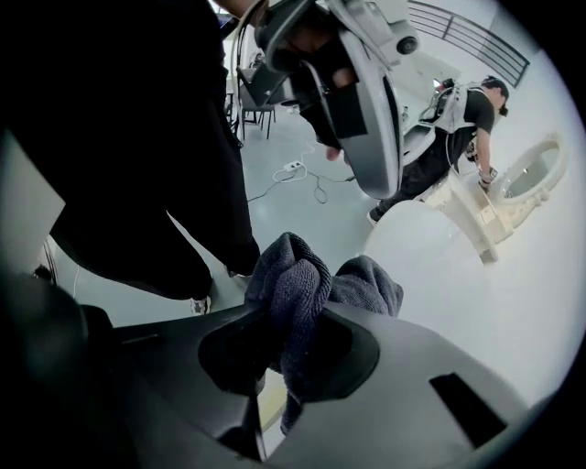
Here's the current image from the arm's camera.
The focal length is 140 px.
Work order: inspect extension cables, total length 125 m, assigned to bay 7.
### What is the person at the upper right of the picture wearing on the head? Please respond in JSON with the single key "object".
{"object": "cap"}

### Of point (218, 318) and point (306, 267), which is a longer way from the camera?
Point (306, 267).

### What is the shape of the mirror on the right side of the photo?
The mirror is oval.

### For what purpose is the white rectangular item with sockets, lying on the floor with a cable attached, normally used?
It is normally used to supply electrical power to several devices from one outlet.

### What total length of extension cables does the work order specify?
125 m

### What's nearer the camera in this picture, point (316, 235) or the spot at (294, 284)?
The spot at (294, 284).

